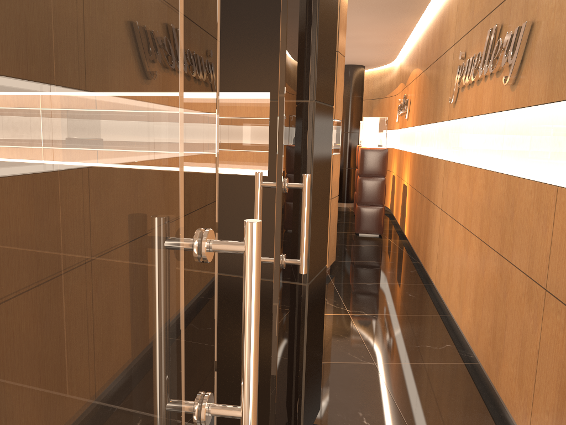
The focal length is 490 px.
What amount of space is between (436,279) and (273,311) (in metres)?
4.08

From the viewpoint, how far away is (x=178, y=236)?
1.85ft

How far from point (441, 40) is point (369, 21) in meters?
1.73

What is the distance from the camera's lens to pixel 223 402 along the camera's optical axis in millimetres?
2640

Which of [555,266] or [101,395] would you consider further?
[555,266]

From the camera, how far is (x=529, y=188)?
106 inches

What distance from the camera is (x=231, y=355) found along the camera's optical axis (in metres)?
2.58

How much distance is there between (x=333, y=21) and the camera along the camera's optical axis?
97.8 inches

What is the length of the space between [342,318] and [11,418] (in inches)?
173

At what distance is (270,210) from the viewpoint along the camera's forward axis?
94.5 inches

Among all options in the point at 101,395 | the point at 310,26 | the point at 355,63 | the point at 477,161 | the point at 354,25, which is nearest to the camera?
the point at 101,395

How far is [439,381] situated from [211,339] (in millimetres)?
3085

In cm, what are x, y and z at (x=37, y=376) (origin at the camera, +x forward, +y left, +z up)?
(31, 16, -10)

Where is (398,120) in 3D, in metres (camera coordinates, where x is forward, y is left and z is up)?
(10.02, -2.37, 1.87)

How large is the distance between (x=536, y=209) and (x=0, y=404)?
276 cm

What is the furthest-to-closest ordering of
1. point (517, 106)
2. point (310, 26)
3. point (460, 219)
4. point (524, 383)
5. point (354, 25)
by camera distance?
point (354, 25)
point (460, 219)
point (517, 106)
point (524, 383)
point (310, 26)

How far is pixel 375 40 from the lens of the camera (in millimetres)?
8429

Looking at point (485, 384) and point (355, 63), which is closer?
point (485, 384)

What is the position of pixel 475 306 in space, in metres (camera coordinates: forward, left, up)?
(3.68, -1.44, -0.71)

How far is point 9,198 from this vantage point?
28 cm

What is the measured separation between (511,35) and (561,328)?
70.8 inches

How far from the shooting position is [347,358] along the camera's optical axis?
3712 mm

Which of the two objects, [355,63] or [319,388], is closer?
[319,388]
